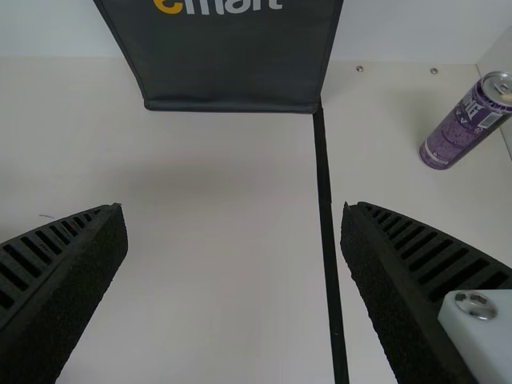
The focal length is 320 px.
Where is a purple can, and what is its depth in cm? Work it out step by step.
Position in the image: (463, 124)
Edge pixels: (455, 106), (486, 137)
Apparent size = sqrt((486 - 455)**2 + (137 - 106)**2) = 44 px
Real size ~ 5.7 cm
Distance from the camera = focal length * real size / apparent size = 320 * 5.7 / 44 = 41.5 cm
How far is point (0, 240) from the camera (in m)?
0.444
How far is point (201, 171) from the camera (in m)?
0.492
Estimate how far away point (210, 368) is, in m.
0.379
